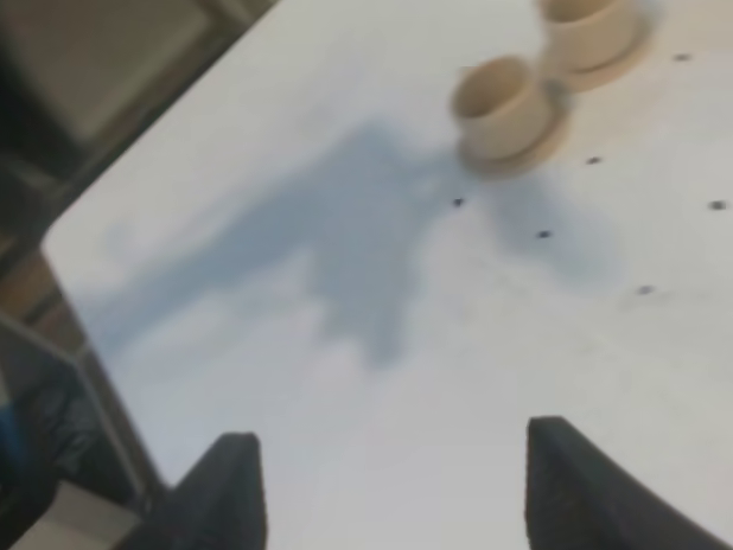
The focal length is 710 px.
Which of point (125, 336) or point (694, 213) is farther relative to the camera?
point (125, 336)

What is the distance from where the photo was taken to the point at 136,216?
68.4 cm

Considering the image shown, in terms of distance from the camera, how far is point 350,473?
391 millimetres

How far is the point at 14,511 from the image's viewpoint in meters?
0.427

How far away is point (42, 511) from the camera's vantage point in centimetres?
43.7

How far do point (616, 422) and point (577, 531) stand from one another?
24.9 cm

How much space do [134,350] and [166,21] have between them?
2.160 m

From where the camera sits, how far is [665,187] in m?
0.393

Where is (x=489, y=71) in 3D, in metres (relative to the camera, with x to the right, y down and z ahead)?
(0.079, -0.131, 0.466)

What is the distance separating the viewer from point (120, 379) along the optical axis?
0.545 metres

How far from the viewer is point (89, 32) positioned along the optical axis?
236.0cm

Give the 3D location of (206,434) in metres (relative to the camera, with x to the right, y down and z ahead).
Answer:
(-0.104, 0.104, 0.465)

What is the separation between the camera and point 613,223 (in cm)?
39.6

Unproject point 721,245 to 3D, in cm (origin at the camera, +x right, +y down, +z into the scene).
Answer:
(17.5, -1.4, 35.6)

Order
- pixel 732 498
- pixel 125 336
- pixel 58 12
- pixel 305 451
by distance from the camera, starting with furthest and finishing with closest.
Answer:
pixel 58 12 → pixel 125 336 → pixel 305 451 → pixel 732 498

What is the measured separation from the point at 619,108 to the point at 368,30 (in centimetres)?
29.9

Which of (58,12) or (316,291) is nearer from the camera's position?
(316,291)

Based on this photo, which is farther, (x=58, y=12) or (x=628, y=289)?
(x=58, y=12)

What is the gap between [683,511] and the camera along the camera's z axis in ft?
0.958

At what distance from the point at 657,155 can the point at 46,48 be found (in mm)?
2356

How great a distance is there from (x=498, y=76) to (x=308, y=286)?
0.618ft

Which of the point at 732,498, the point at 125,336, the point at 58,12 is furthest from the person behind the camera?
the point at 58,12

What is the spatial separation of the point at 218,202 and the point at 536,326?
340 millimetres
